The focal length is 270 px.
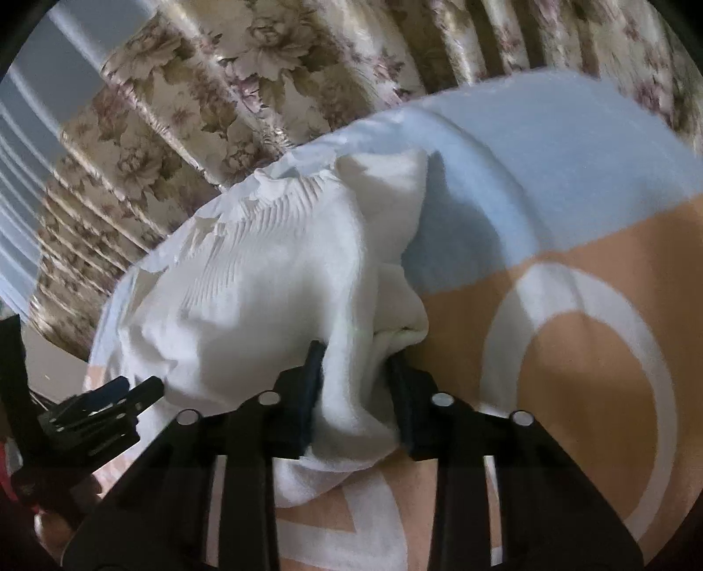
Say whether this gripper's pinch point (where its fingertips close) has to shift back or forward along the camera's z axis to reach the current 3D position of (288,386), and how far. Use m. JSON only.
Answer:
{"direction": "back", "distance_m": 0.044}

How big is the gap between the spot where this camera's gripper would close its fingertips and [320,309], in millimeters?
28

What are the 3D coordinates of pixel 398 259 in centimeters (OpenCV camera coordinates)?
(2.5, -1.1, 14.2)

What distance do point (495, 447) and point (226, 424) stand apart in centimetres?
8.2

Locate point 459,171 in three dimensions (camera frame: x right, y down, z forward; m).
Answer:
(0.072, -0.073, 0.160)

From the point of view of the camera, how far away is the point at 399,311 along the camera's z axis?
4.43 inches

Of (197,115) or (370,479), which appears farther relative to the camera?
(197,115)

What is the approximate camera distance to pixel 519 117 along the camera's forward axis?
162 mm

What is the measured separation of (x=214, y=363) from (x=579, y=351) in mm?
198

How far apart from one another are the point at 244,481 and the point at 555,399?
0.364 feet

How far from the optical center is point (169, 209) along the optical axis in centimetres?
56.2

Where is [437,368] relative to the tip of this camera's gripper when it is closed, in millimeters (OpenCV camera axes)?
(37, 2, -18)

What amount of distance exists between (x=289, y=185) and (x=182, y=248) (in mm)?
180

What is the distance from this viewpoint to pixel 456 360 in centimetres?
10.9

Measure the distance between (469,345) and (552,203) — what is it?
0.316 feet

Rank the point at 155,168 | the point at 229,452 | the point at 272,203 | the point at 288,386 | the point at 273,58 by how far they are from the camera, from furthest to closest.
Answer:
the point at 155,168
the point at 273,58
the point at 272,203
the point at 288,386
the point at 229,452

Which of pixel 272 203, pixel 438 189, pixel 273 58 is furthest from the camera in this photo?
pixel 273 58

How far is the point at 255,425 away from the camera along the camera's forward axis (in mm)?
64

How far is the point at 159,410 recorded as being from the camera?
0.155 meters

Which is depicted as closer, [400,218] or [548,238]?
[548,238]

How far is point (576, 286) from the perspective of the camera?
0.094 meters

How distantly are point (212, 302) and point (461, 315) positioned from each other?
6.81 inches

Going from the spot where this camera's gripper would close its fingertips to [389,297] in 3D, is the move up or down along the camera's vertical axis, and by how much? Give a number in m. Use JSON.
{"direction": "up", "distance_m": 0.030}

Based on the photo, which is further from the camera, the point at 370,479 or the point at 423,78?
the point at 423,78

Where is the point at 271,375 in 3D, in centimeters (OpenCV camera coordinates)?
(-4.4, 5.2, 13.9)

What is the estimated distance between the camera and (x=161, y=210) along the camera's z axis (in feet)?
1.781

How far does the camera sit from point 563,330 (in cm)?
8.9
